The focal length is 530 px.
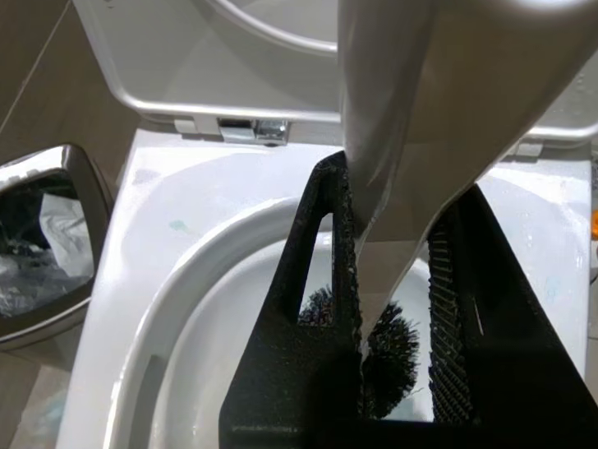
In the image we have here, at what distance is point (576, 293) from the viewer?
15.35 inches

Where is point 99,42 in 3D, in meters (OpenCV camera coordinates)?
(-0.146, -0.135, 0.393)

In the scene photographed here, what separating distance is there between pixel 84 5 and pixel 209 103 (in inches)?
4.52

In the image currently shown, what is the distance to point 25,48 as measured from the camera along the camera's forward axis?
2.418 ft

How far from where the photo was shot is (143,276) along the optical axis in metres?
0.445

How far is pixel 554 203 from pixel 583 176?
0.036m

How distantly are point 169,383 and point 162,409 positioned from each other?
2.2cm

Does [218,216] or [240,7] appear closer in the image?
[240,7]

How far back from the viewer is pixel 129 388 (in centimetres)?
42.0

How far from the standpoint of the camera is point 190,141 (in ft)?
1.578

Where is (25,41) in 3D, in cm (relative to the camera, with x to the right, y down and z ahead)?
(-37.2, -25.1, 73.4)

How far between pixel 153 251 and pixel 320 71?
0.670ft

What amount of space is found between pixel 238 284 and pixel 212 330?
48 mm

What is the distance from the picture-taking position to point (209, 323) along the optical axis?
49.8 cm

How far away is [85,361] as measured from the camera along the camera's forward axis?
1.397 ft

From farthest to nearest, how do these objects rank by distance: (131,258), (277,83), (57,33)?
(57,33), (131,258), (277,83)

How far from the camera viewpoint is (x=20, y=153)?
76.6cm

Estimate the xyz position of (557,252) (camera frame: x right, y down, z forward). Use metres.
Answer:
(0.205, 0.022, 0.404)

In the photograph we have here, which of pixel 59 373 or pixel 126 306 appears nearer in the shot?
pixel 126 306

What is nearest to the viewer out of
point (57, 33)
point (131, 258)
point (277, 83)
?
point (277, 83)

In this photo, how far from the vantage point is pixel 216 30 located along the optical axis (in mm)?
362

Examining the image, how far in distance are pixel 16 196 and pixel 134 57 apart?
0.371m

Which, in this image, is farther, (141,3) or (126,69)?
(126,69)
